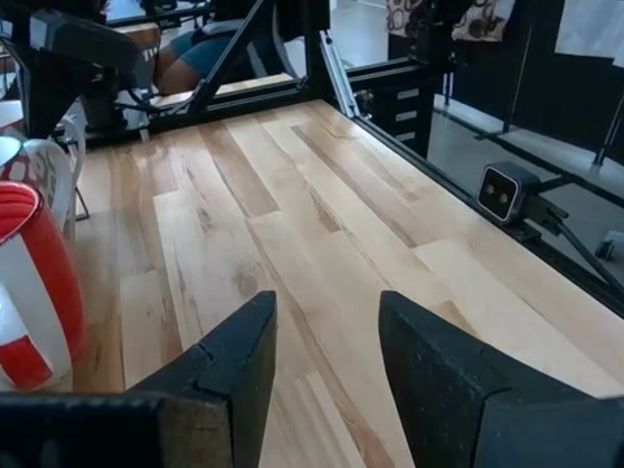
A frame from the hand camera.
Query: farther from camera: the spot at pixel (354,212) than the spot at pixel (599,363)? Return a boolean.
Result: True
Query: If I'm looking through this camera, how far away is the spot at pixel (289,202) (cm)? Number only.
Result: 48.1
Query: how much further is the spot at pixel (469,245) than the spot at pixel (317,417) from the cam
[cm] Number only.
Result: 13.3
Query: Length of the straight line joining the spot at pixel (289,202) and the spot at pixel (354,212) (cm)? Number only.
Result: 7.7
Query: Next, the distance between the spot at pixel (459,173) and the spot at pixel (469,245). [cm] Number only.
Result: 179.3
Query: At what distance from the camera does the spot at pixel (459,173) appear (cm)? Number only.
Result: 207.6
